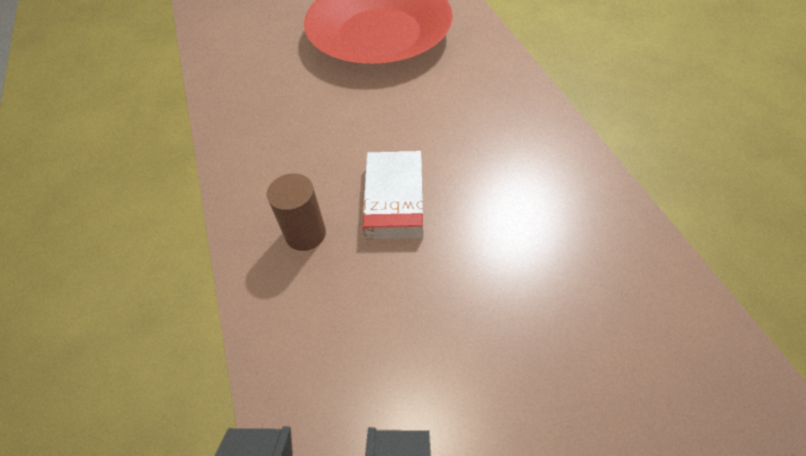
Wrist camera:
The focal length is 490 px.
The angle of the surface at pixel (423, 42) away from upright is 61 degrees.
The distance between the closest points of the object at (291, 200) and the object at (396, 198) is 29 millimetres.
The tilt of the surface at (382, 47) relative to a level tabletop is 0 degrees.
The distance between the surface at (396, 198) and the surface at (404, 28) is 232 millimetres.
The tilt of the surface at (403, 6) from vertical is 63 degrees.
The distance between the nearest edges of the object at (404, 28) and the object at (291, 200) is 161 millimetres.
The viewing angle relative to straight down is 35 degrees.
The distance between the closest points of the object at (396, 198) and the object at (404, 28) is 106 millimetres.
